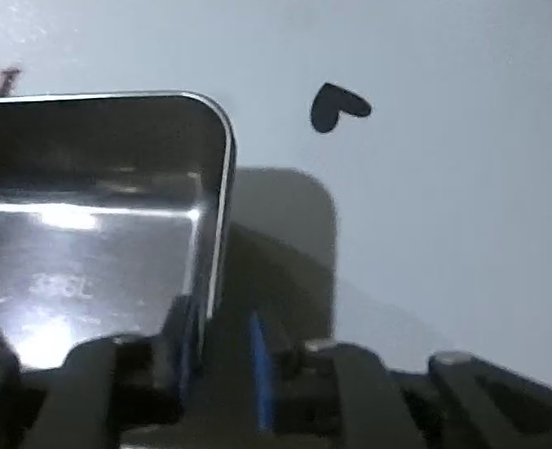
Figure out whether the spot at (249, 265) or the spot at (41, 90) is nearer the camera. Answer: the spot at (249, 265)
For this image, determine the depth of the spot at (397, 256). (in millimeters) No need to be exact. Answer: 211 mm
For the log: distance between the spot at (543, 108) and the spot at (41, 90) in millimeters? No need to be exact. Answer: 222 mm
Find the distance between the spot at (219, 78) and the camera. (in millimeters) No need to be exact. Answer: 253 mm
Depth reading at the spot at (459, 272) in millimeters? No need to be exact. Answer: 206 mm
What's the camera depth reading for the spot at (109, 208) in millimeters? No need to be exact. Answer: 206 mm
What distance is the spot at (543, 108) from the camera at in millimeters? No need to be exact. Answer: 234 mm
